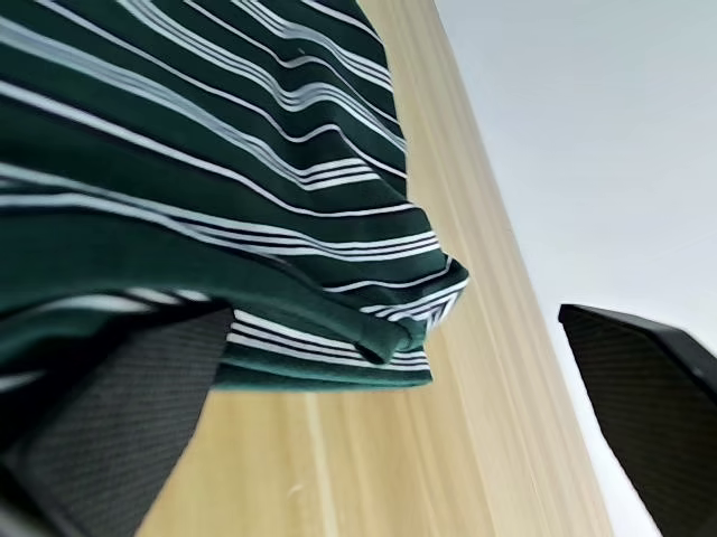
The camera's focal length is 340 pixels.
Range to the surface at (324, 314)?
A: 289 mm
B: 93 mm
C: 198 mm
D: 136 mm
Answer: D
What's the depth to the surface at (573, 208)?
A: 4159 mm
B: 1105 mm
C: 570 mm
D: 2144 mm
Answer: C
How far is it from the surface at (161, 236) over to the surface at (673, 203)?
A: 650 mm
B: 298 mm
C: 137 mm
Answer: A
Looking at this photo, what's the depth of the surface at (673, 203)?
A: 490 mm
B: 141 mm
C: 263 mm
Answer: A
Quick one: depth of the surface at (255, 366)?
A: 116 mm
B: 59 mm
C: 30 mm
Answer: A
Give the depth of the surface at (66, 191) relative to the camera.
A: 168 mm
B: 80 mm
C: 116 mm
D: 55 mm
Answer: B
